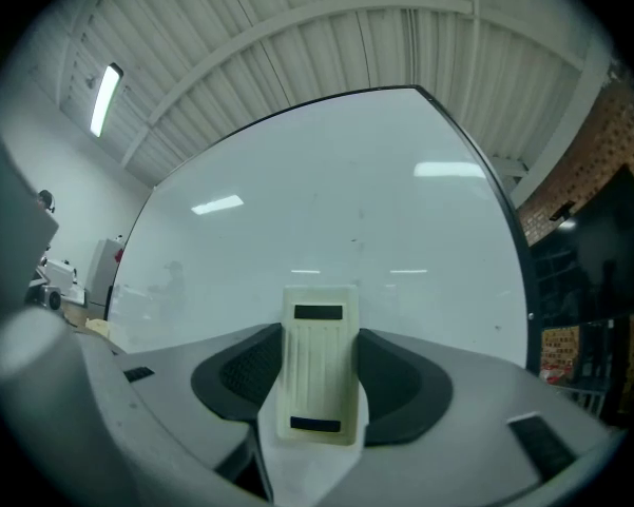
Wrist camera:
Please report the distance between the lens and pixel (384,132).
18.4 centimetres
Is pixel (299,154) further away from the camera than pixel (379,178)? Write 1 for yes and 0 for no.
1
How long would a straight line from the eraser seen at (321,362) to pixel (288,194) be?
17.8 centimetres
